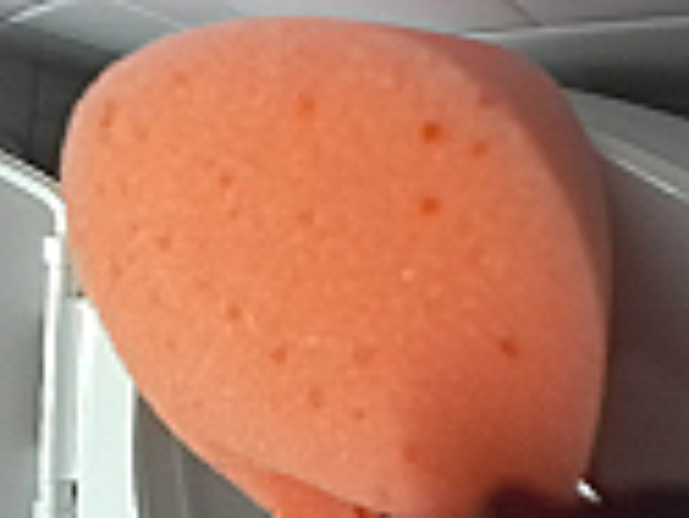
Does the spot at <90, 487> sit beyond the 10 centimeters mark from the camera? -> Yes
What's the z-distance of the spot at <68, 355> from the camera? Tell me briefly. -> 32.2 centimeters, roughly.
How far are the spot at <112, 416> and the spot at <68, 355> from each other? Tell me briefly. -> Roughly 5.3 centimeters.
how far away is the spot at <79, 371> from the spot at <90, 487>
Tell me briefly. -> Roughly 7.7 centimeters in a straight line.
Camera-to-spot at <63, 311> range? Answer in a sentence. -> Its depth is about 32.2 centimeters.
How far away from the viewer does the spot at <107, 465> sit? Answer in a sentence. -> It's about 31.0 centimeters away.
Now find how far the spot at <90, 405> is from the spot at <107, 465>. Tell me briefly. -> Looks like 4.0 centimeters.
